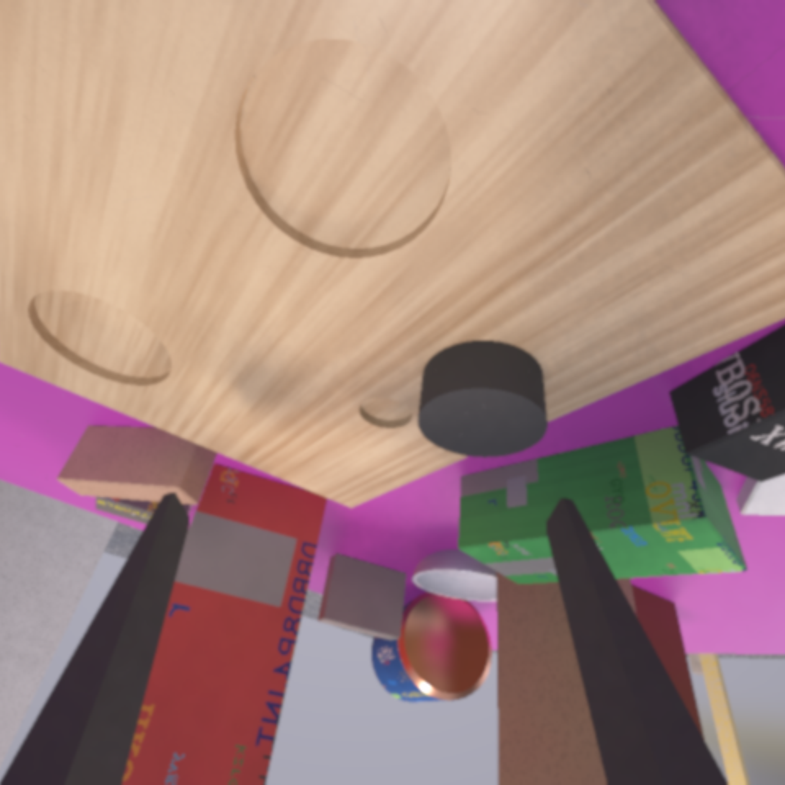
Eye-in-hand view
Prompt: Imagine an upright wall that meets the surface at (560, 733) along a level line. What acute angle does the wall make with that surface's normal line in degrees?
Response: around 90°

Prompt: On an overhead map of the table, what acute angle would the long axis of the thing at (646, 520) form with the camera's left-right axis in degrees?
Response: around 41°

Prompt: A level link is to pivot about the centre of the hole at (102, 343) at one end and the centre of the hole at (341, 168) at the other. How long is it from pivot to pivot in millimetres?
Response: around 105 millimetres

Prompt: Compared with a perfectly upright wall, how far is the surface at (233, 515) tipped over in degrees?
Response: around 0°

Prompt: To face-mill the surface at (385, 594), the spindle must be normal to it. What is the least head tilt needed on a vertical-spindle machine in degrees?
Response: around 90°

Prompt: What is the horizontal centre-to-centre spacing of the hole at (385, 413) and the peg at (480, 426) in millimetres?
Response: around 37 millimetres

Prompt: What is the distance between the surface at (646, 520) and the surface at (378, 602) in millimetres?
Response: around 227 millimetres

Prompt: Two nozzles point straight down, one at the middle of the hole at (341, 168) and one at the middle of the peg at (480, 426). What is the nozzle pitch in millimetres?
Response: around 72 millimetres

